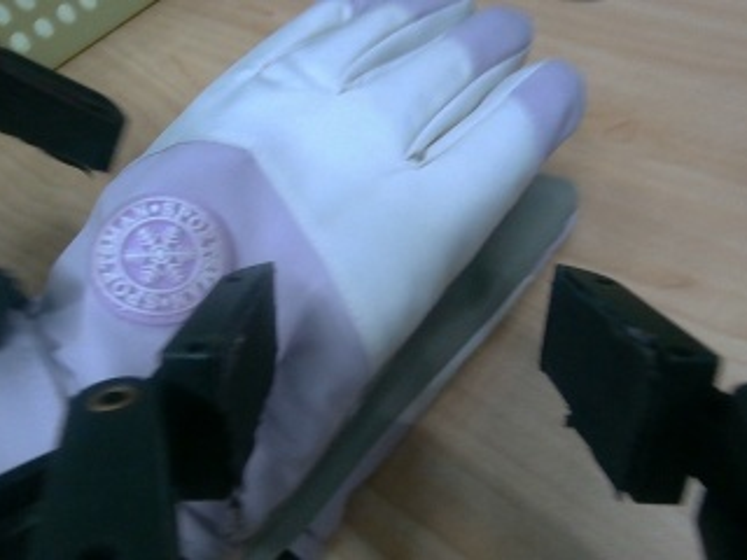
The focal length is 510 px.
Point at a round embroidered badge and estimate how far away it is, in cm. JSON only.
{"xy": [159, 262], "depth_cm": 10.7}
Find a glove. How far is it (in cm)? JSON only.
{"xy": [341, 169], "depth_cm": 11.9}
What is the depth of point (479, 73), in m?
0.136
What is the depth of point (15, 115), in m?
0.155
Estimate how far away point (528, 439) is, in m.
0.149
